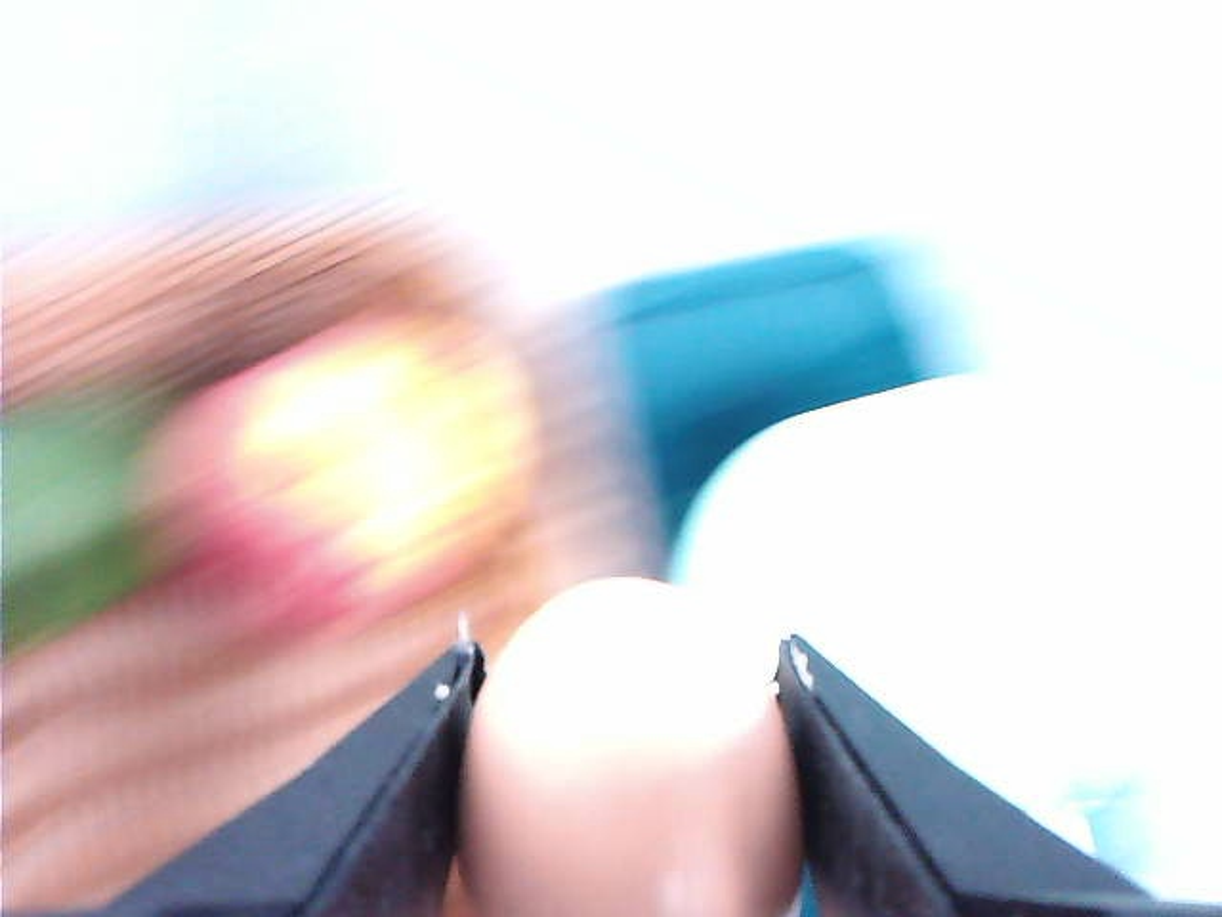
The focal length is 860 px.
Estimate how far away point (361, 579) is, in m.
0.21
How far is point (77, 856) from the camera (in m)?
0.21
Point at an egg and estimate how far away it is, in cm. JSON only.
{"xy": [631, 755], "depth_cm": 9.6}
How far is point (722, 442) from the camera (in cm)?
32.2
